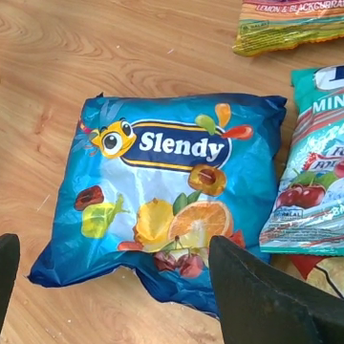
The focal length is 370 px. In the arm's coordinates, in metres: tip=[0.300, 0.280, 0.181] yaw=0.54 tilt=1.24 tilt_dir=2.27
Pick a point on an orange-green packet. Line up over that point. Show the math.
Orange-green packet: at (322, 2)
Where the gripper would land: (199, 280)
Gap right in the picture ≈ 0.109 m
Gap up in the picture ≈ 0.190 m
Picture right, in the arm's axes = (cos(yaw), sin(yaw)) = (cos(0.54), sin(0.54)) = (0.858, 0.514)
Picture up, in the arm's axes = (-sin(yaw), cos(yaw)) = (-0.514, 0.858)
Move = gap right * picture right + gap up * picture up = 0.109 * (0.858, 0.514) + 0.190 * (-0.514, 0.858) = (-0.004, 0.219) m
New position = tip + move = (0.300, 0.280) + (-0.004, 0.219) = (0.296, 0.499) m
Length of the move = sqrt((-0.004)^2 + 0.219^2) = 0.219 m
Already lined up (within 0.02 m)? 0.219 >= 0.02, so no
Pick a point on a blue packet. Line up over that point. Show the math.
Blue packet: at (164, 200)
Where the gripper would land: (199, 280)
Gap right in the picture ≈ -0.019 m
Gap up in the picture ≈ 0.058 m
Picture right, in the arm's axes = (cos(yaw), sin(yaw)) = (cos(0.54), sin(0.54)) = (0.858, 0.514)
Picture up, in the arm's axes = (-sin(yaw), cos(yaw)) = (-0.514, 0.858)
Move = gap right * picture right + gap up * picture up = -0.019 * (0.858, 0.514) + 0.058 * (-0.514, 0.858) = (-0.046, 0.040) m
New position = tip + move = (0.300, 0.280) + (-0.046, 0.040) = (0.254, 0.320) m
Length of the move = sqrt((-0.046)^2 + 0.040^2) = 0.061 m
Already lined up (within 0.02 m)? 0.061 >= 0.02, so no
